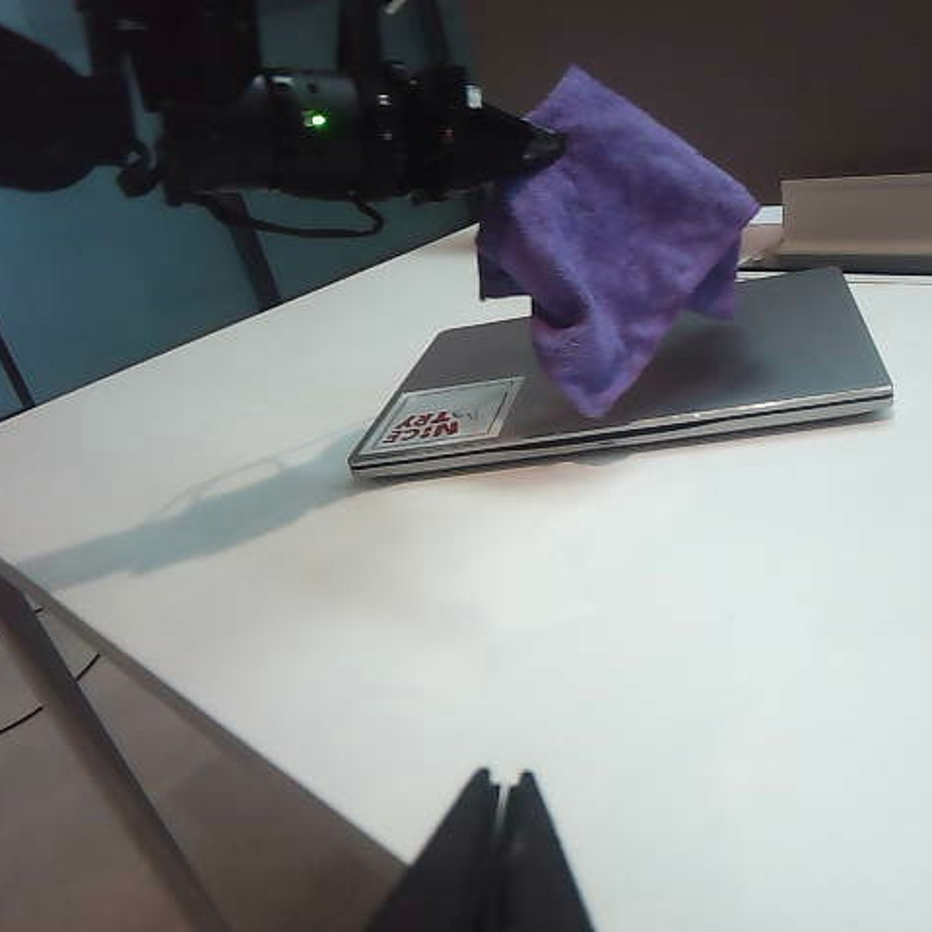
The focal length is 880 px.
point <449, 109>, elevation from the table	201 millimeters
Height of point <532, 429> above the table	20 millimeters
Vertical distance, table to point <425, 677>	0 millimeters
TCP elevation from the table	158 millimeters
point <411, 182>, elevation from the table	172 millimeters
